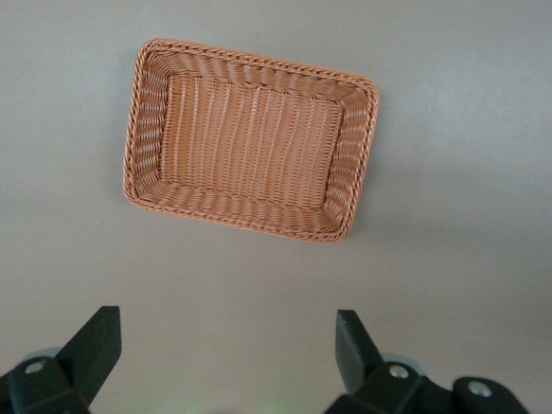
<question>How should the jaws travel relative to themselves to get to the brown basket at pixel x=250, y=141? No need to be exact.</question>
<answer>right: 1 centimetre, up: 10 centimetres, forward: 43 centimetres</answer>
